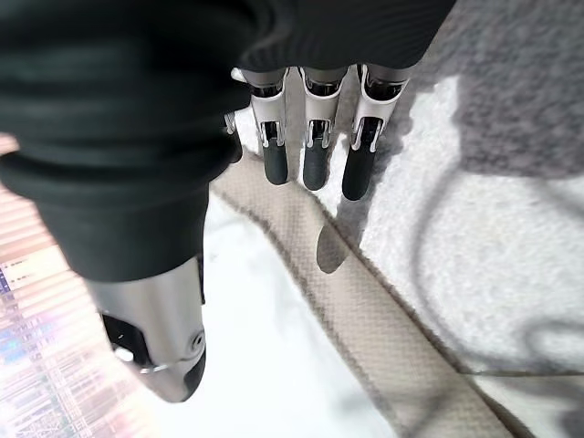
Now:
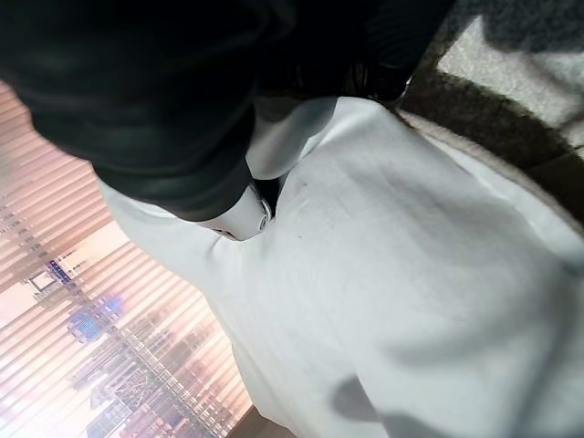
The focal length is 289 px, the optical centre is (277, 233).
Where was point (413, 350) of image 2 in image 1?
out of view
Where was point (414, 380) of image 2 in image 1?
out of view
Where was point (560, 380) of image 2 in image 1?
out of view
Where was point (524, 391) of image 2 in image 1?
out of view
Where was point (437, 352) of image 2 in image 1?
out of view
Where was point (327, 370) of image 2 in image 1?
out of view
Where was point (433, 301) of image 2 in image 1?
out of view
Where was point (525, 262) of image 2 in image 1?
out of view
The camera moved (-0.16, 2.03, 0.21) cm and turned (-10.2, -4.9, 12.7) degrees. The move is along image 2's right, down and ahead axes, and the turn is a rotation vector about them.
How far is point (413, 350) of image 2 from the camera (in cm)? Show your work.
Same point in image 1: out of view, so can't triangulate
Estimated depth ≈ 8.2 cm
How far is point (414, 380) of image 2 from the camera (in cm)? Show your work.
Same point in image 1: out of view, so can't triangulate
Estimated depth ≈ 8.4 cm
